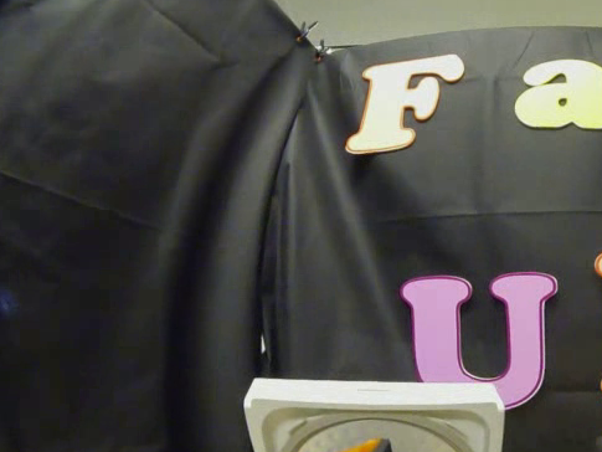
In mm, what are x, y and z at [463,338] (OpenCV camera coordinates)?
(279, 229, 634)

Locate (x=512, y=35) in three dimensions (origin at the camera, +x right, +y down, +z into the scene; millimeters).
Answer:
(459, -572, 805)

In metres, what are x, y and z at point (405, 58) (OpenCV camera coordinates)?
(0.231, -0.515, 0.974)

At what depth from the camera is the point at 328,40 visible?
3.999 feet

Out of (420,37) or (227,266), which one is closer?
(227,266)

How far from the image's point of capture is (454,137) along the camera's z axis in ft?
2.583

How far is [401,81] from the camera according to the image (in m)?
0.946

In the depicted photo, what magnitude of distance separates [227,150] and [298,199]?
20.3 cm

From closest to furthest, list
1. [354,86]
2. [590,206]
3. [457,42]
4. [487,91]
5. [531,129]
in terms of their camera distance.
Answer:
[590,206] → [531,129] → [487,91] → [457,42] → [354,86]

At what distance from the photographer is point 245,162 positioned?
2.856 ft

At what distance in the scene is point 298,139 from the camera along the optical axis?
3.189 feet

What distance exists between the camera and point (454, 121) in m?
0.804

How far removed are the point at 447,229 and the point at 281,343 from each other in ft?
1.384

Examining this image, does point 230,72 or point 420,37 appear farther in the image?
point 420,37

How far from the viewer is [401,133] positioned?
2.894 feet

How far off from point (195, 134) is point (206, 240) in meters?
0.218

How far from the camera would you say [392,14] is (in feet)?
4.023

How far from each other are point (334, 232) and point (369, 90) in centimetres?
44.9

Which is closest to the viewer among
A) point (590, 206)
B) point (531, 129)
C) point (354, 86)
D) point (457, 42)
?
point (590, 206)

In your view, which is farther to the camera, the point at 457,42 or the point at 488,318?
the point at 457,42

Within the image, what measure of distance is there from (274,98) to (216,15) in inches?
12.35

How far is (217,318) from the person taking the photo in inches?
28.81

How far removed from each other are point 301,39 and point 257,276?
2.544 ft
